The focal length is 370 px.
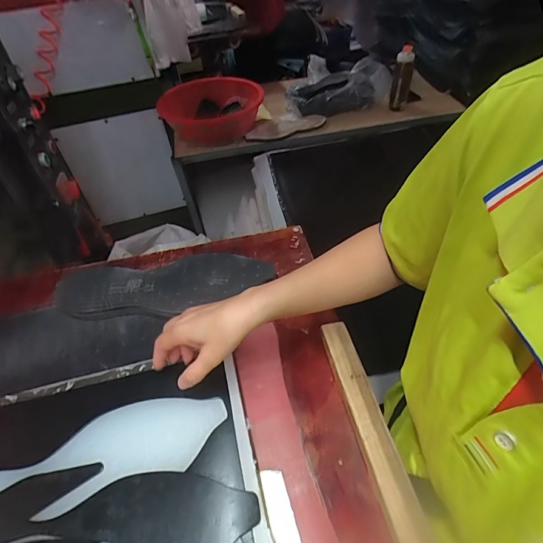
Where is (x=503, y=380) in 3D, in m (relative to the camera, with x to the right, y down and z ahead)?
(0.132, 0.062, 0.207)

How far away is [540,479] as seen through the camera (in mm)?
185

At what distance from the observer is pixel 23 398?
1.428 feet

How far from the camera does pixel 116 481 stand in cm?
36.6

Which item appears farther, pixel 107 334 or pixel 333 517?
pixel 107 334

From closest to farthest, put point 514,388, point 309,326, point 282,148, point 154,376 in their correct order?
point 514,388
point 154,376
point 309,326
point 282,148

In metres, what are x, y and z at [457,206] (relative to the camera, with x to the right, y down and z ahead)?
(0.140, -0.048, 0.274)

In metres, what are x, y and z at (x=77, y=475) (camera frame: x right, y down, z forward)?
(-0.197, 0.208, 0.373)

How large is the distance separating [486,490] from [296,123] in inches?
56.66

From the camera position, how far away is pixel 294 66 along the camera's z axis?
8.545 feet

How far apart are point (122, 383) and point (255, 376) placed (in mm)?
162

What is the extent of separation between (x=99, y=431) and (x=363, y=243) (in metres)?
0.366

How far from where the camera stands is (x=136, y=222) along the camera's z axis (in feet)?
6.144

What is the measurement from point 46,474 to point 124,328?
8.36 inches

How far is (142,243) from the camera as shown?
4.656 ft

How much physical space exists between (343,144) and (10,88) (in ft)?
3.345

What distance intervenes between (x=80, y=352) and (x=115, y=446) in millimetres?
183

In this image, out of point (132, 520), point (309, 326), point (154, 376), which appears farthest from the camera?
point (309, 326)

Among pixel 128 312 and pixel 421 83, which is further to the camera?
pixel 421 83

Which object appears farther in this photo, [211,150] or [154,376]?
[211,150]

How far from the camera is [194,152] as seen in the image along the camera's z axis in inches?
59.25

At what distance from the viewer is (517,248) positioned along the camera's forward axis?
18.3 cm

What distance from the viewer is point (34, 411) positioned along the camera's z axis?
421 mm
